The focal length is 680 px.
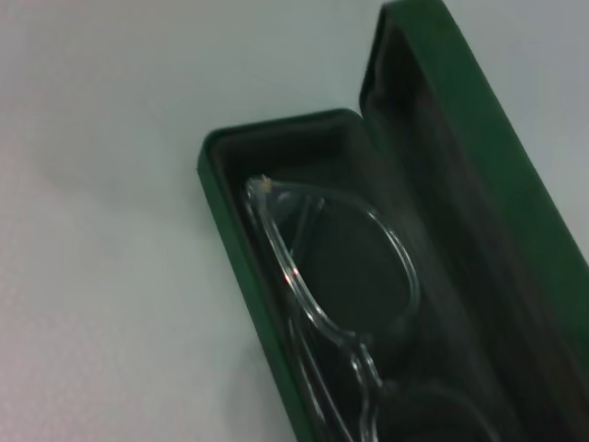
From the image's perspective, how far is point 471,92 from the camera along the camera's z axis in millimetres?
188

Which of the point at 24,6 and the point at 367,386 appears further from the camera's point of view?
the point at 24,6

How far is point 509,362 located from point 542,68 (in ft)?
0.550

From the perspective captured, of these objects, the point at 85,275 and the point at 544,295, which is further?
the point at 85,275

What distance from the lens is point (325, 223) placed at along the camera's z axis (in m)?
0.235

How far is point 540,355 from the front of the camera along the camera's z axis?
18.5 centimetres

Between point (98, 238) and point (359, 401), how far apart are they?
3.87 inches

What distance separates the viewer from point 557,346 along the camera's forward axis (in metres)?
0.173

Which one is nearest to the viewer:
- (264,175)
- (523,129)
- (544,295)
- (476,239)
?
(544,295)

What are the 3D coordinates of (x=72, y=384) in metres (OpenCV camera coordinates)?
(-0.065, 0.048, 0.204)

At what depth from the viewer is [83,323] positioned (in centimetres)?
21.2

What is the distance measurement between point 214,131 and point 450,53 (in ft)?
0.280

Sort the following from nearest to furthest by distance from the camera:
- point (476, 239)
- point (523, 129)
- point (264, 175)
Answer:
point (476, 239), point (264, 175), point (523, 129)

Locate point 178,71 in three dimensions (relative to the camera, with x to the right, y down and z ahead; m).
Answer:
(-0.043, -0.056, 0.258)

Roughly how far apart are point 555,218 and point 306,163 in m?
0.097

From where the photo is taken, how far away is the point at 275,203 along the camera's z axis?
0.229 m

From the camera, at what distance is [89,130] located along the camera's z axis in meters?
0.238

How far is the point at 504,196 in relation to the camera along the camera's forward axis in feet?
0.591

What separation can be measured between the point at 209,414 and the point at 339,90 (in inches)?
5.40

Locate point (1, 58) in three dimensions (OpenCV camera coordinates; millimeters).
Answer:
(-100, -56, 240)

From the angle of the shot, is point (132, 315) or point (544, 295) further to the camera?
point (132, 315)

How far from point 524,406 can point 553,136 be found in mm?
141

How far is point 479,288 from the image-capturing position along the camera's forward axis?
0.210 m
